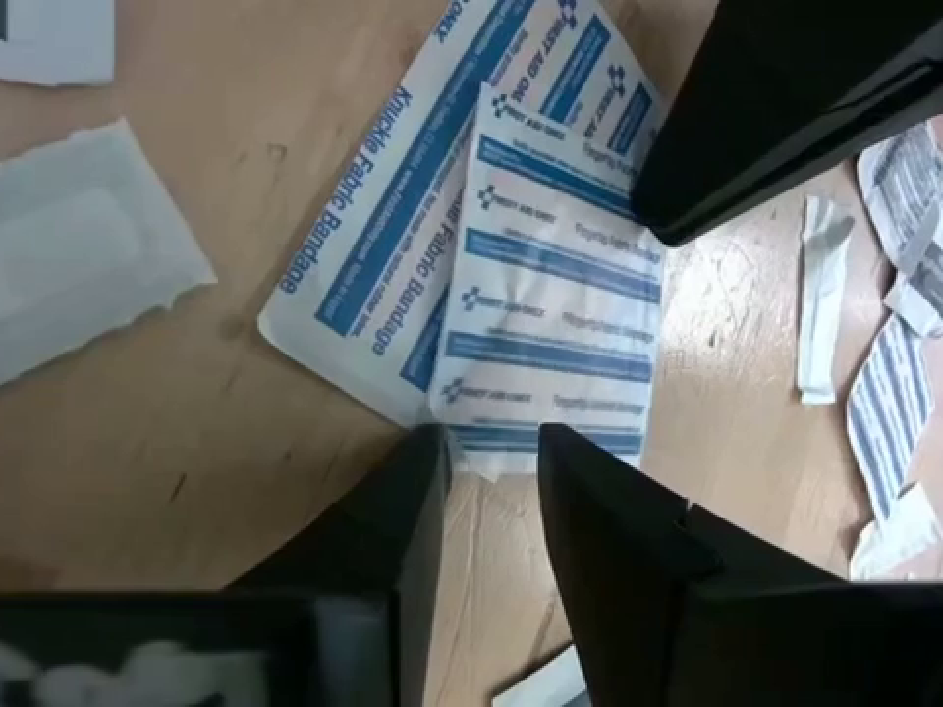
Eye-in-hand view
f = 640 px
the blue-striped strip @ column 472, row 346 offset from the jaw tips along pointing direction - 13 mm
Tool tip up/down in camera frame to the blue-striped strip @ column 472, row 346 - Up
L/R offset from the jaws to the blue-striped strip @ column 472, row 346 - 5 mm to the left
